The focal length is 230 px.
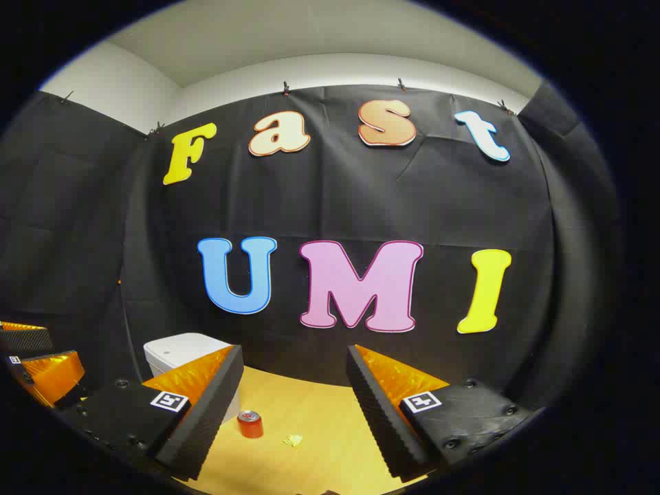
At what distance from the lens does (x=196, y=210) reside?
772mm

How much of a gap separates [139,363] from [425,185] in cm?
151.9

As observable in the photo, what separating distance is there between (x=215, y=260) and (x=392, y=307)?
66.4 cm

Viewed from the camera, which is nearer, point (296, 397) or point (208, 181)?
point (296, 397)

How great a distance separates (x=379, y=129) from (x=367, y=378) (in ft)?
2.71

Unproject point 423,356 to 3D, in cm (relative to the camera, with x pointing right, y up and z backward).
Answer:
(36.4, -43.6, -65.8)

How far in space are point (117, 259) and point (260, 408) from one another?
3.210 ft

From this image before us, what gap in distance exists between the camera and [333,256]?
68.1 cm

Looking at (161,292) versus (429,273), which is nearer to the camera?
(429,273)

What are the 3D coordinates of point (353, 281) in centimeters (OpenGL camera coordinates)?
(7.6, -11.8, -67.1)

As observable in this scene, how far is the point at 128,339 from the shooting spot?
623 millimetres

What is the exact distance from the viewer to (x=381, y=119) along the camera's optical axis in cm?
68.0

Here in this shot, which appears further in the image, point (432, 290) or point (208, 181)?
point (208, 181)

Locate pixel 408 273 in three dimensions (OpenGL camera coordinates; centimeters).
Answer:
(24.1, -8.8, -63.8)

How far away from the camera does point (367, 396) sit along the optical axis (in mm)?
89

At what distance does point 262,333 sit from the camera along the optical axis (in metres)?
0.77

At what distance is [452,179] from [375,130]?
32.9 centimetres

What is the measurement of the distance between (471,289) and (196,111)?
5.455ft

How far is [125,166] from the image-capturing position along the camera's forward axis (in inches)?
27.03

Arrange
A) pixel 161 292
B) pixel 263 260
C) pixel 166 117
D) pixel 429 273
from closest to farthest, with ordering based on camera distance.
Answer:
pixel 429 273 → pixel 263 260 → pixel 161 292 → pixel 166 117

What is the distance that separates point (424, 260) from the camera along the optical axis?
0.63 metres

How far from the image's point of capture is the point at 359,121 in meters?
0.70

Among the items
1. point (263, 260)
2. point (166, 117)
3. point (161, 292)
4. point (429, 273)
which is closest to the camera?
point (429, 273)
